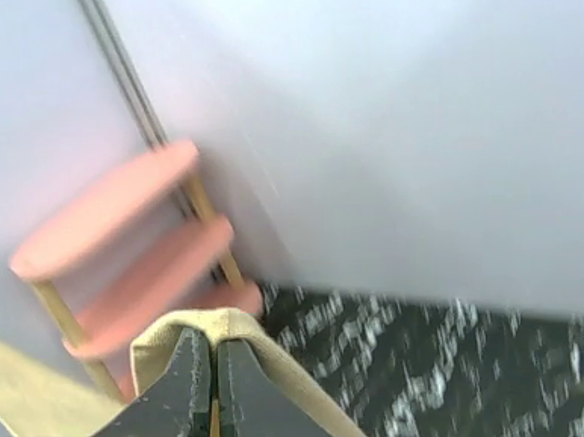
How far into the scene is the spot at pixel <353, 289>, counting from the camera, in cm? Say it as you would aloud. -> One hundred fourteen centimetres.
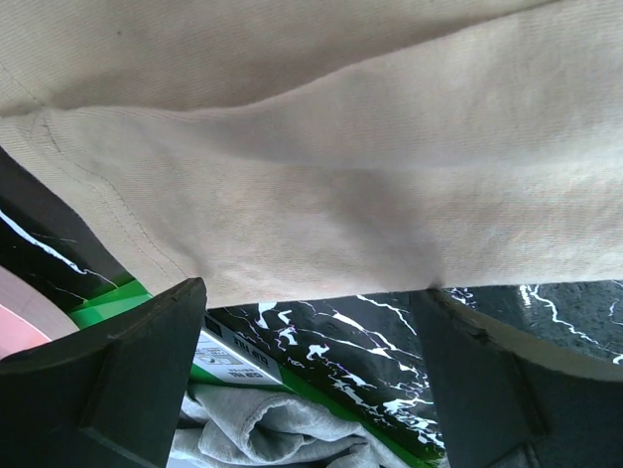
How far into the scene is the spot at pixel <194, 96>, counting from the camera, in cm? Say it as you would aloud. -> Eleven centimetres.
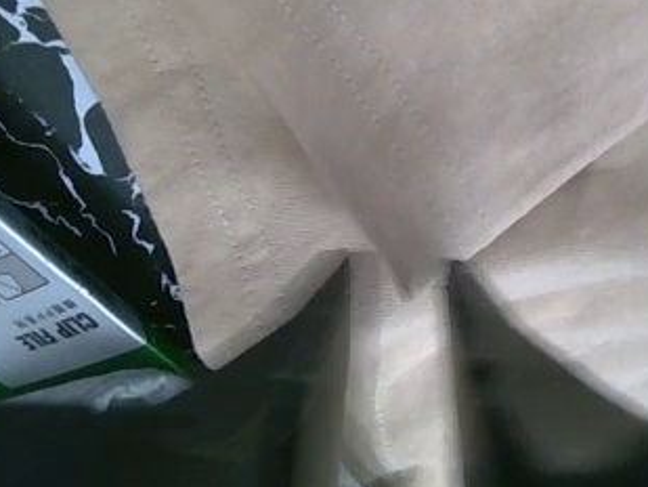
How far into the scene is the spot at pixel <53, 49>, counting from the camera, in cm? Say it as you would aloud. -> Seventeen centimetres.
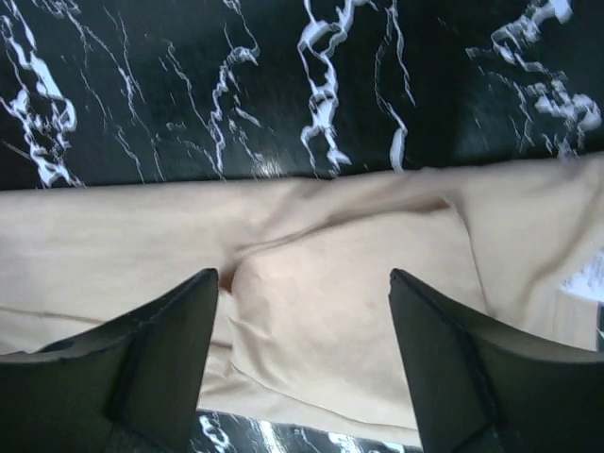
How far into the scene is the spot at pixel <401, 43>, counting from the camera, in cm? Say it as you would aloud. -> Twenty centimetres.
